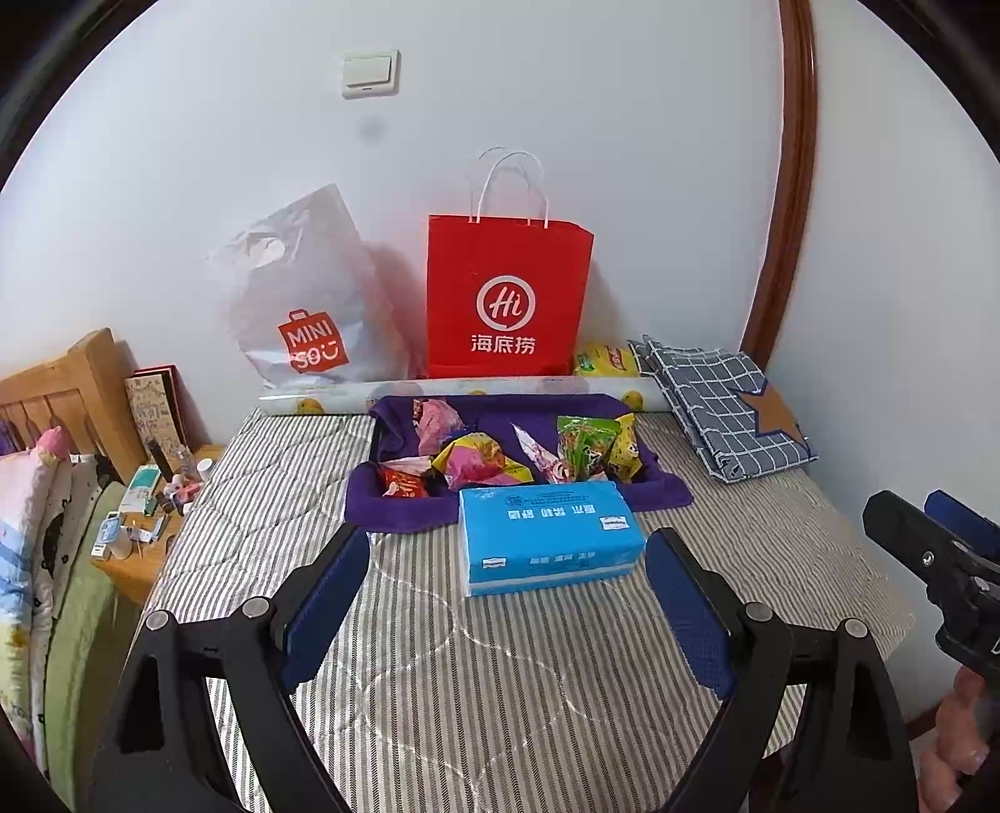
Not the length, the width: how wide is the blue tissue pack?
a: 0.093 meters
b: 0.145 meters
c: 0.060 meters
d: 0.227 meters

a

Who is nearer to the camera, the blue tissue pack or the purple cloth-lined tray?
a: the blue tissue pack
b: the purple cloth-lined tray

a

